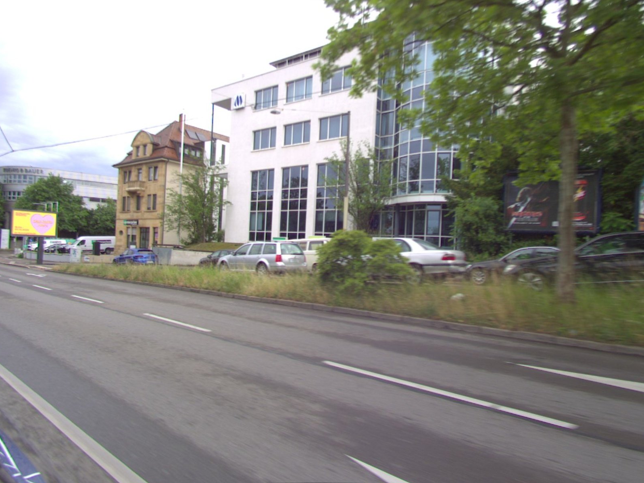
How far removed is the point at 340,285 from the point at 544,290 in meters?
5.16

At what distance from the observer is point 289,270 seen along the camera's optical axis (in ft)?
40.7

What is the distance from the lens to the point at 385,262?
10.5 meters

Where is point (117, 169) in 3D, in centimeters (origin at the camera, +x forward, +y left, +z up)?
(4941, 2533, 862)

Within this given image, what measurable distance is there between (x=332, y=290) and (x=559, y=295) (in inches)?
213

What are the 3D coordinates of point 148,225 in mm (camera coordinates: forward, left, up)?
(45442, 19688, 1769)

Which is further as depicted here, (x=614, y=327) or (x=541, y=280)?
(x=541, y=280)

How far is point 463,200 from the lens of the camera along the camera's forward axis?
64.9 ft

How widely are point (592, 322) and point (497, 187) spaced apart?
13001 millimetres

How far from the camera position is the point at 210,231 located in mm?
36766

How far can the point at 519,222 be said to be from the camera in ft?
61.3

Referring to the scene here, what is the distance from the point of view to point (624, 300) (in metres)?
7.06

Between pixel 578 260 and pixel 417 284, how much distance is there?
3.45 m

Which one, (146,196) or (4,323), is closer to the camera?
(4,323)

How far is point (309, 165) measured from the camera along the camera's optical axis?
1216 inches

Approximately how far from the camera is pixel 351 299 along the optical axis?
1029 cm

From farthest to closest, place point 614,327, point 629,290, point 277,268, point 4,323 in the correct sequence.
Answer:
point 277,268
point 4,323
point 629,290
point 614,327

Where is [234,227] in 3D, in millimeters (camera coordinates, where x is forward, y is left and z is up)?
(35683, 7740, 1171)

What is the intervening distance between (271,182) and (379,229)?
12.9 metres

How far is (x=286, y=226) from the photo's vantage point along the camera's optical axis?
32088 millimetres

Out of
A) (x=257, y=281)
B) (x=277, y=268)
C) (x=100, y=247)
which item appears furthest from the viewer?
(x=100, y=247)

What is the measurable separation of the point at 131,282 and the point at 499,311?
1713 cm

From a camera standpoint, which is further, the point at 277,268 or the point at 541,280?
the point at 277,268
